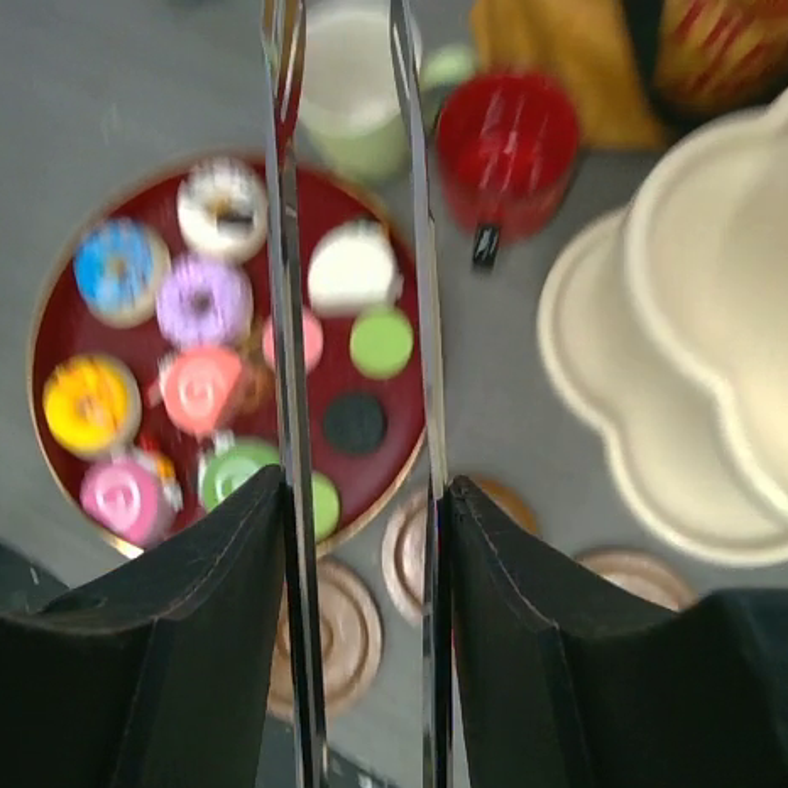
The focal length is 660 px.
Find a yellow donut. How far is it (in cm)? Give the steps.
Pixel: (90, 396)
Edges: (75, 357), (106, 450)
Size in the image = √((106 - 75)² + (450 - 357)²) = 98 px
Actual size ≈ 7.1 cm
Distance = focal length · actual size / size in the image = 660 · 7.1 / 98 = 47.8 cm
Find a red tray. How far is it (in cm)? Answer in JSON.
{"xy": [66, 330], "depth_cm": 50.0}
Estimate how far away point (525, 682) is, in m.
0.07
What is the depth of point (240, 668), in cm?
9.4
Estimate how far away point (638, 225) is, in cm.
30.6
